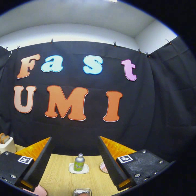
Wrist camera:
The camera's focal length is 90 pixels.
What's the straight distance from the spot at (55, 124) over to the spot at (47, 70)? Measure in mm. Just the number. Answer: 578
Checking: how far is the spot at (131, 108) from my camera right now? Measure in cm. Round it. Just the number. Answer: 81
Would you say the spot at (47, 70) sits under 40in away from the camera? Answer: yes
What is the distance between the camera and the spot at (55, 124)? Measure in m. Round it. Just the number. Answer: 0.67
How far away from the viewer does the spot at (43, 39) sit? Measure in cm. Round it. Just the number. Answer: 77
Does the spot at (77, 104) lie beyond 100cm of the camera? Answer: no
